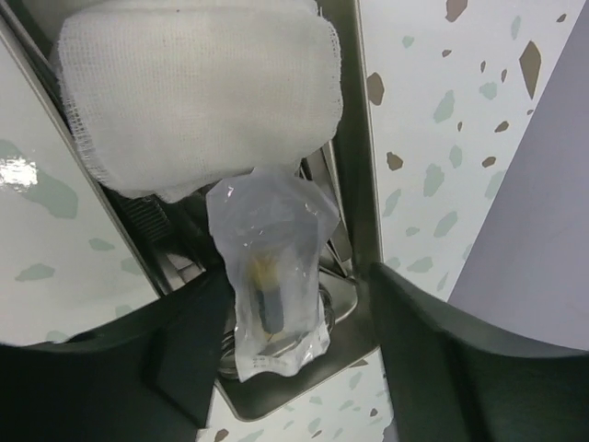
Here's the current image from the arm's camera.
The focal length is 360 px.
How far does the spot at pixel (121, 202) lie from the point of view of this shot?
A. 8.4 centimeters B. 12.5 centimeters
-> B
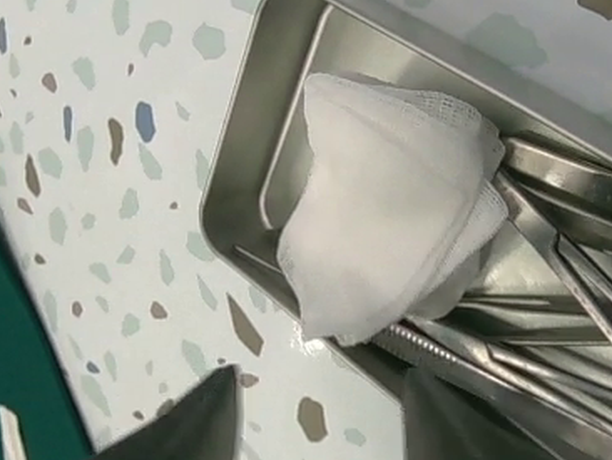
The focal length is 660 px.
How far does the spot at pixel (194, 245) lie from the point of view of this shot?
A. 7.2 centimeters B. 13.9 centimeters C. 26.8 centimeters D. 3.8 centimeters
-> C
